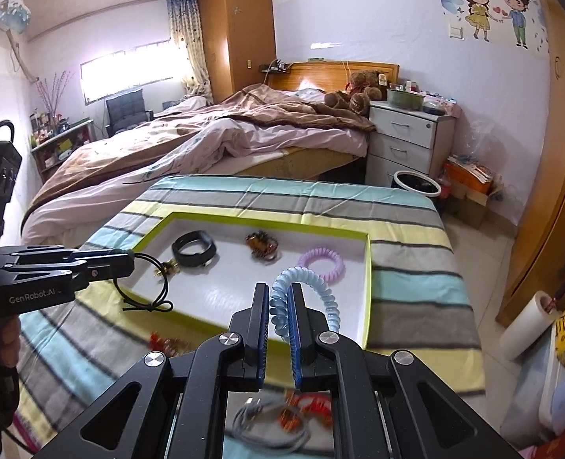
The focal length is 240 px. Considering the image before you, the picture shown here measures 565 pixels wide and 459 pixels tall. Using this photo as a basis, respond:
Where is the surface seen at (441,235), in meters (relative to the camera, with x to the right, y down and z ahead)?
(0.241, 0.009, 0.309)

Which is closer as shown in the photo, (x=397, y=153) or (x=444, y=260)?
(x=444, y=260)

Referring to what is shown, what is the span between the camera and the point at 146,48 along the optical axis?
1920mm

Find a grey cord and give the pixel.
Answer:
(261, 419)

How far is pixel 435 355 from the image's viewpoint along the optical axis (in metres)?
0.170

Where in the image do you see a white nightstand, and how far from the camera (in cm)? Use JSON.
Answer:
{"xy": [407, 139], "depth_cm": 105.1}

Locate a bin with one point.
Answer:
(417,184)

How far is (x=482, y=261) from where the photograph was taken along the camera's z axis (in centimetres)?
91.6

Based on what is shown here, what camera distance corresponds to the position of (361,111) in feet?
3.848

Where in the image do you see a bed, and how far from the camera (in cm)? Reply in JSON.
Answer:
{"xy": [198, 139], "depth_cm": 78.1}

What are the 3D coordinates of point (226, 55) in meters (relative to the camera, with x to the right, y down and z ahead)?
(-0.555, -1.764, 1.950)

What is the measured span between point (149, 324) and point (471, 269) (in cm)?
124.8

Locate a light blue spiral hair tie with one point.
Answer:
(312,282)

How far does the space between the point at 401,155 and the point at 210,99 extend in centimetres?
233.9

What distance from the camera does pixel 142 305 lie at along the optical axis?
22.0 centimetres

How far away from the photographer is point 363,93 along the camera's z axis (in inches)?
45.20

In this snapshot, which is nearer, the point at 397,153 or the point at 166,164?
the point at 166,164

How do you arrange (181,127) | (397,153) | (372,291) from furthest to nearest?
(181,127), (397,153), (372,291)

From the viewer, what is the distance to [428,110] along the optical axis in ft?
3.126

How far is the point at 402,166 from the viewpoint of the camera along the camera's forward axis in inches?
45.40

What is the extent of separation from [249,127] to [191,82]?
7.099ft

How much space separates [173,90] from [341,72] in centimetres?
202.6
